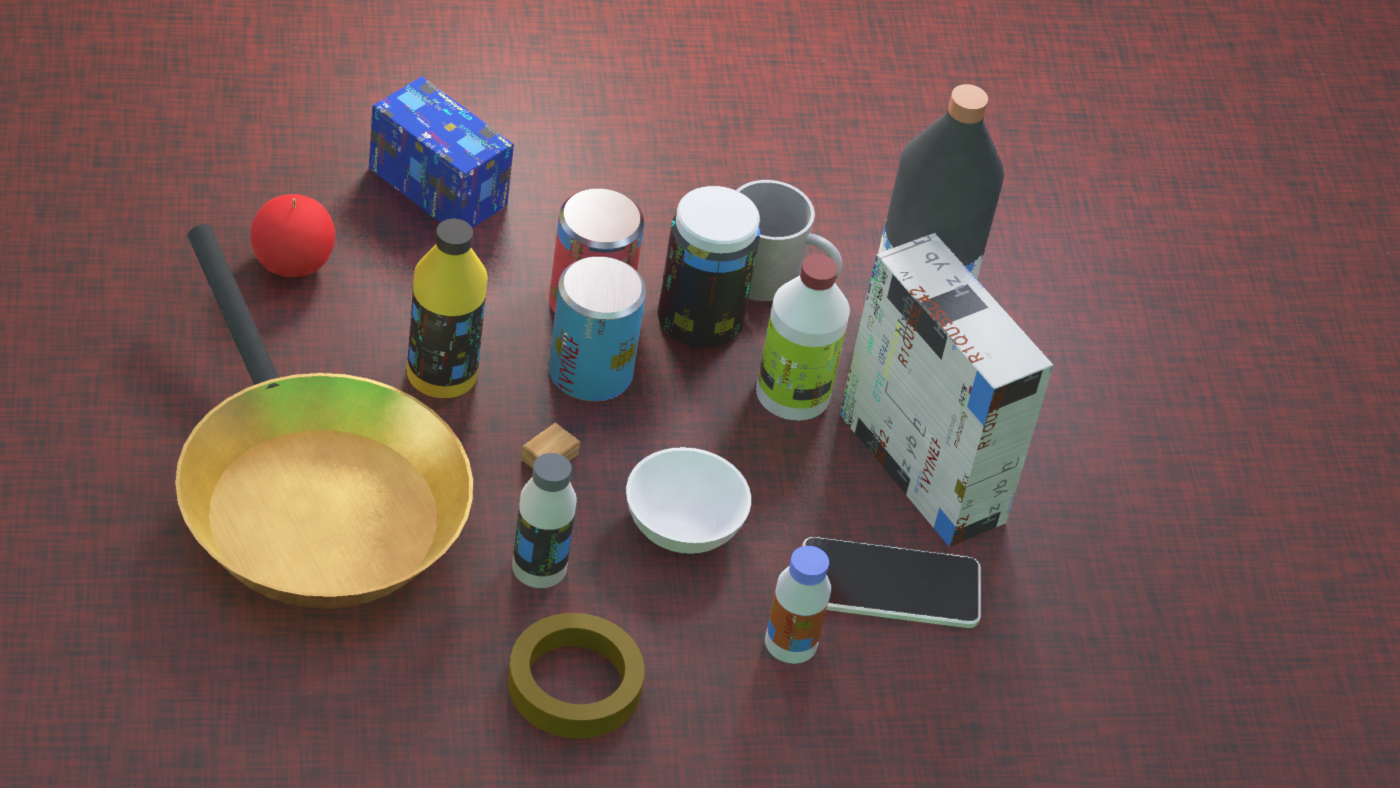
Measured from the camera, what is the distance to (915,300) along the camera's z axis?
2507 millimetres

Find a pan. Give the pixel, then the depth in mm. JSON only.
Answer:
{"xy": [317, 474], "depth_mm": 2556}

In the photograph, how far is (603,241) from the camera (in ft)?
8.639

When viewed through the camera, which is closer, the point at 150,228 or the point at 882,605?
the point at 882,605

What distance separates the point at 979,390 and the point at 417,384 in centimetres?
49.5

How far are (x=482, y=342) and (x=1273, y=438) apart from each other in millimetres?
704

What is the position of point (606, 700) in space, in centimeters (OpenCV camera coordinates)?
(-7.3, 24.0, 240.8)

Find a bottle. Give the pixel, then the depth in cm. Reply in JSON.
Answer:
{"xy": [803, 342], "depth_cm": 259.9}

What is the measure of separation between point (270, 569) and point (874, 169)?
75.0cm

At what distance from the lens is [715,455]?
2575 millimetres

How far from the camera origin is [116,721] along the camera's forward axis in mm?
2367

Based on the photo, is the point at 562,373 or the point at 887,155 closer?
the point at 562,373

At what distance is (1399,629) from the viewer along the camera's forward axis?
259.1 cm

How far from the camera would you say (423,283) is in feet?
8.380

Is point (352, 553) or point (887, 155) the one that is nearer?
point (352, 553)

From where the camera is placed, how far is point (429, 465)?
8.412 feet

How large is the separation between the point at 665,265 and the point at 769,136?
0.283 m

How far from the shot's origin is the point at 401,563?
98.52 inches

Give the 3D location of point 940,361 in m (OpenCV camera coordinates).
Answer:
(0.196, -0.026, 2.505)
